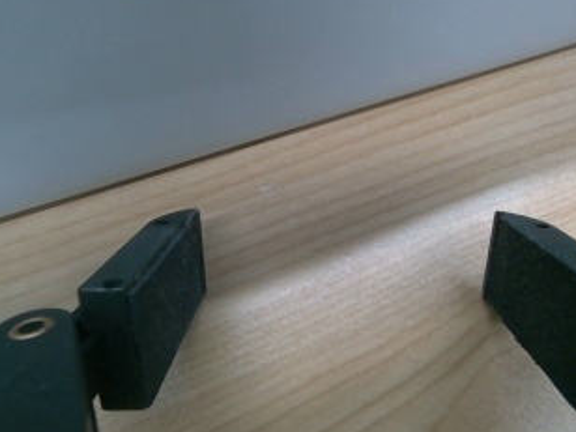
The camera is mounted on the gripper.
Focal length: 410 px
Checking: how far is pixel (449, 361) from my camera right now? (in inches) 3.7 inches
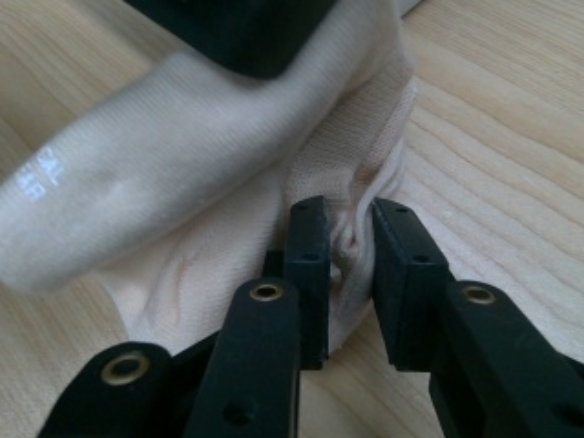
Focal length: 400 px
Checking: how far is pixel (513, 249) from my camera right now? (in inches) 4.5 inches
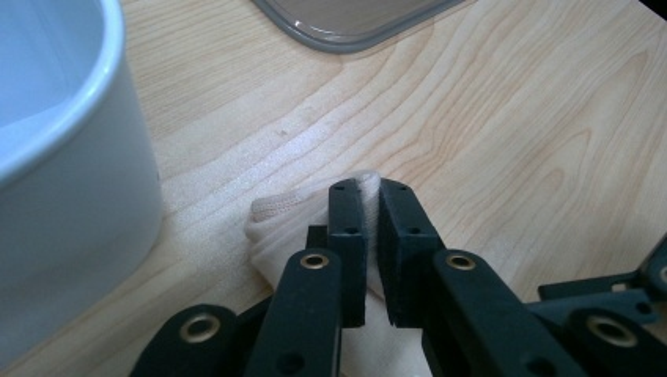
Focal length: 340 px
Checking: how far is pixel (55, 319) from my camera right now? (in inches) 3.5 inches
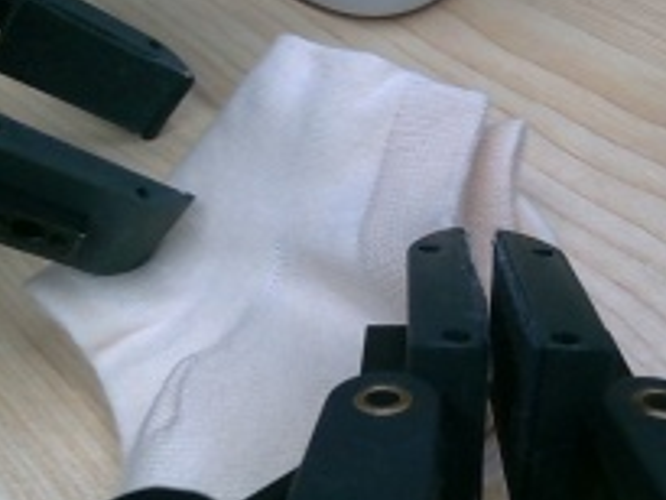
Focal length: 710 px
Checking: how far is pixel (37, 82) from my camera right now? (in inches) 6.8 inches
